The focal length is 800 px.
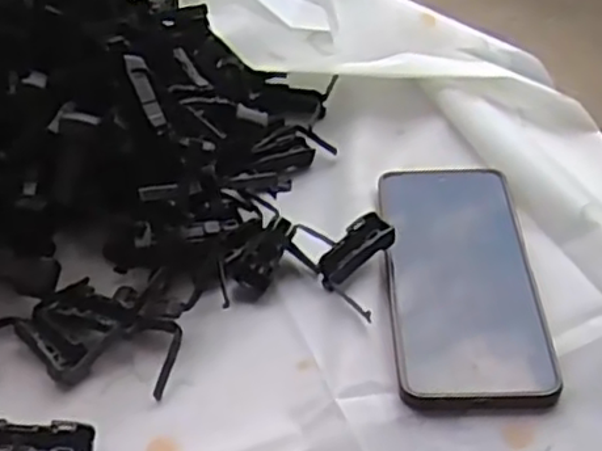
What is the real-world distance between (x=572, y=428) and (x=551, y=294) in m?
0.079

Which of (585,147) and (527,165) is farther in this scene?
(585,147)

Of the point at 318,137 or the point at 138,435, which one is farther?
the point at 318,137

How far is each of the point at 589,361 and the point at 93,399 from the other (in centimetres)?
24.6

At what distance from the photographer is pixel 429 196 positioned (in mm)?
487

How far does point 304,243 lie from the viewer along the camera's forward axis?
45.1 centimetres

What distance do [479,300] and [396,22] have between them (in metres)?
0.232

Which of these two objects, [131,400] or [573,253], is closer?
[131,400]

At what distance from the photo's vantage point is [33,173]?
1.433ft

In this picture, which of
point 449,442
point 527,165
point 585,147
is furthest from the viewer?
point 585,147

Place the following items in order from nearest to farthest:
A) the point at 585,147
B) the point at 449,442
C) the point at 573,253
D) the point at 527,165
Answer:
1. the point at 449,442
2. the point at 573,253
3. the point at 527,165
4. the point at 585,147

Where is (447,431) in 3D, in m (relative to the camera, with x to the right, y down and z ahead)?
(0.069, 0.097, 0.379)

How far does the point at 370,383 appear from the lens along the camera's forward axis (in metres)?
0.389

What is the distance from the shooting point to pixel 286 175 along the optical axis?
0.518 meters

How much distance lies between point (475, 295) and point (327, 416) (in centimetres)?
11.3

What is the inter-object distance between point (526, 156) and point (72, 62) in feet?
0.929

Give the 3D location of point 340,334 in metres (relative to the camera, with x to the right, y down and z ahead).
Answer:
(0.020, 0.056, 0.411)

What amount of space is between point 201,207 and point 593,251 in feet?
0.714

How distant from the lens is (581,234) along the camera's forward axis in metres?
0.451

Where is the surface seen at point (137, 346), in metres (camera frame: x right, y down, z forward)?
(-0.086, 0.064, 0.421)

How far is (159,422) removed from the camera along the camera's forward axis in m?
0.388

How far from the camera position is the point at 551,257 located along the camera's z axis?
44.8cm

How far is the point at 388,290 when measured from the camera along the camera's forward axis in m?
0.432
